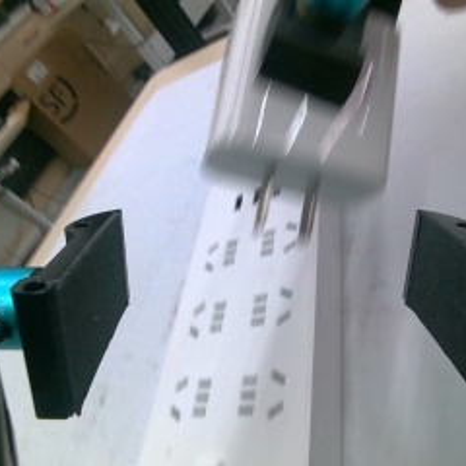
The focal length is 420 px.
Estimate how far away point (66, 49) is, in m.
2.457
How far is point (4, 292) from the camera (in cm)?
7.8
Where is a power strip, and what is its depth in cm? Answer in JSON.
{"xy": [247, 408], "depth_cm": 17.7}
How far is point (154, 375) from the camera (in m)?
0.261
